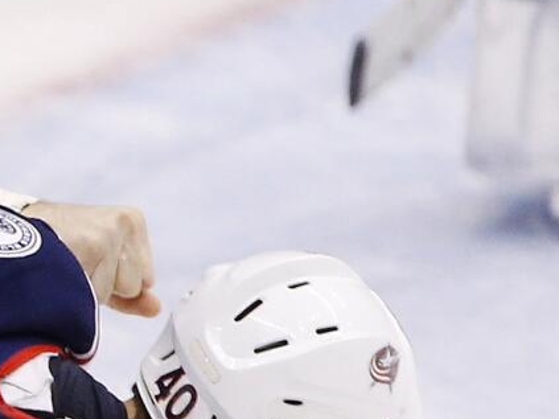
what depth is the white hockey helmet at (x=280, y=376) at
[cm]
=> ~297cm
